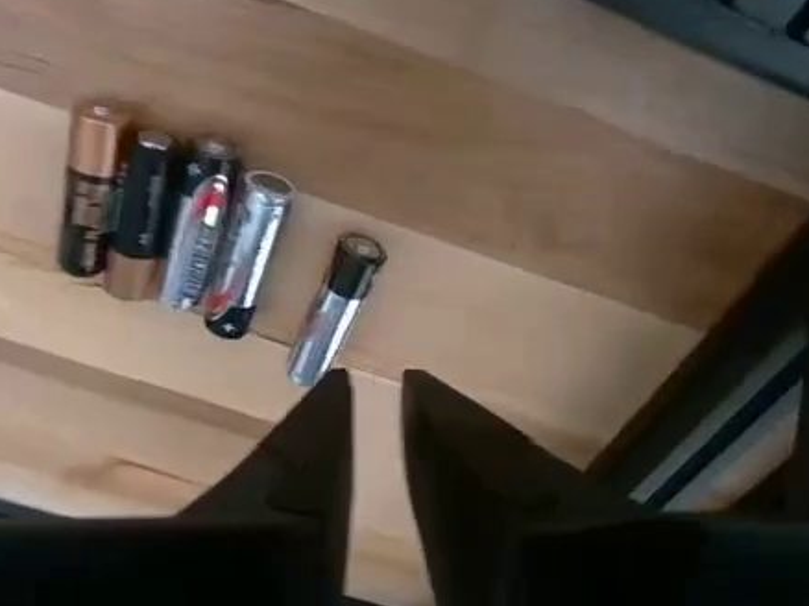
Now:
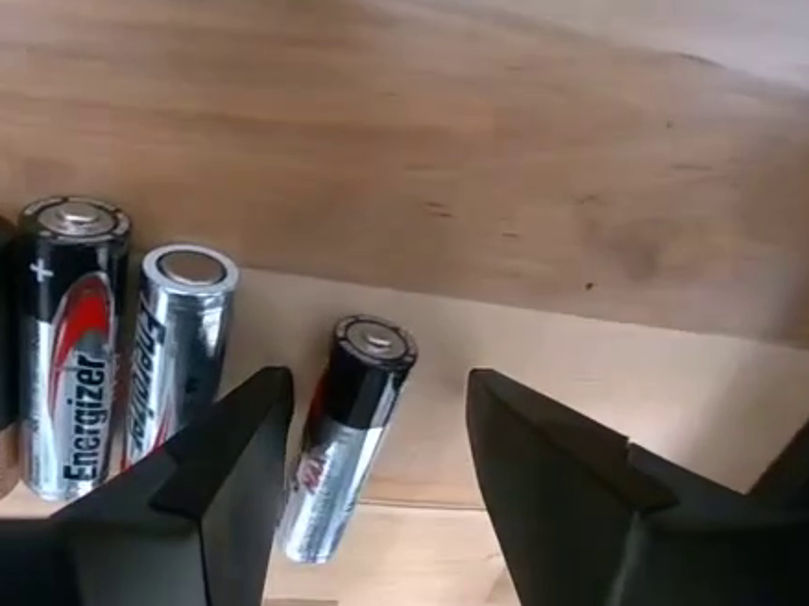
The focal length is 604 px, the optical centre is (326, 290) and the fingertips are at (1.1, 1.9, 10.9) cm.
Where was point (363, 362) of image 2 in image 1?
[353, 257]
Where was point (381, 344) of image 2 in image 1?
[365, 249]
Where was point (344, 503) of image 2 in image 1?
[331, 351]
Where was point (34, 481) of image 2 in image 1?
[161, 293]
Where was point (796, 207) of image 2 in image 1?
[647, 216]
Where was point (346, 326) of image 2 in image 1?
[346, 236]
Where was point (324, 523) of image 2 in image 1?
[317, 363]
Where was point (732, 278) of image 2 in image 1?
[605, 258]
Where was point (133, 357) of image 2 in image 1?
[230, 228]
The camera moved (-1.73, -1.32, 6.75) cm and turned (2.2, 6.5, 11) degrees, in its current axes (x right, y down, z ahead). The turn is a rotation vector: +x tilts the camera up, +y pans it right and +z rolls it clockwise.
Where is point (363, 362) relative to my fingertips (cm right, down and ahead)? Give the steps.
Match in image 1: (353, 257)
Lens distortion: small
With the camera's turn undone = (353, 257) rotated by (-2.2, -6.5, -11) degrees = (280, 282)
Disparity in x = 280 - 363 = -83 px
Pixels from centre = 280 - 326 = -46 px
Depth = (focal length · move right - pixels from centre · move ahead) / disparity = (604 · (-1.73) - (-46) · 6.75) / (-83) = (-1044.92 - (-310.5)) / (-83) = -734.42 / (-83) = 8.8 cm
Right of the camera = (x - centre x) · depth / focal length = (363 - 326) · 8.8 / 604 = 0.5 cm
Down from the camera = (y - centre y) · depth / focal length = (362 - 290) · 8.8 / 604 = 1.0 cm
From the fingertips = (right, down, depth) - fingertips = (0.5, 1.0, 8.8) - (1.1, 1.9, 10.9) = (-0.6, -0.9, -2.1) cm
Between the fingers? maybe
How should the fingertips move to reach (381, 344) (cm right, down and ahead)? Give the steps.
Match in image 1: (365, 249)
Lens distortion: small
With the camera's turn undone = (365, 249) rotated by (-2.2, -6.5, -11) degrees = (290, 272)
Disparity in x = 290 - 381 = -91 px
Pixels from centre = 290 - 326 = -36 px
Depth = (focal length · move right - pixels from centre · move ahead) / disparity = (604 · (-1.73) - (-36) · 6.75) / (-91) = (-1044.92 - (-243)) / (-91) = -801.92 / (-91) = 8.8 cm
Right of the camera = (x - centre x) · depth / focal length = (381 - 326) · 8.8 / 604 = 0.8 cm
Down from the camera = (y - centre y) · depth / focal length = (344 - 290) · 8.8 / 604 = 0.8 cm
From the fingertips = (right, down, depth) - fingertips = (0.8, 0.8, 8.8) - (1.1, 1.9, 10.9) = (-0.3, -1.1, -2.1) cm
Between the fingers? maybe
